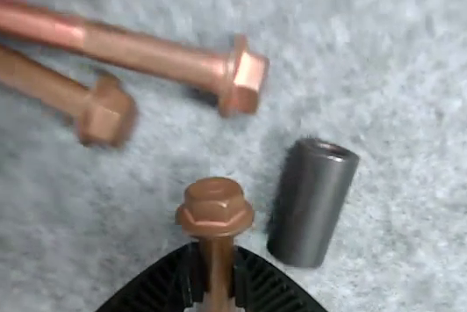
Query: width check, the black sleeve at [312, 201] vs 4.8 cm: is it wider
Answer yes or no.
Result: No
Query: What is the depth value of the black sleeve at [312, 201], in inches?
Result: 4.3 in
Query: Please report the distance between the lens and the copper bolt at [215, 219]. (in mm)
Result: 109 mm
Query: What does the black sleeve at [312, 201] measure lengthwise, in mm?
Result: 38 mm
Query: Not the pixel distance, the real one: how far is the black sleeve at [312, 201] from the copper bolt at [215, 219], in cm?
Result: 2.7 cm
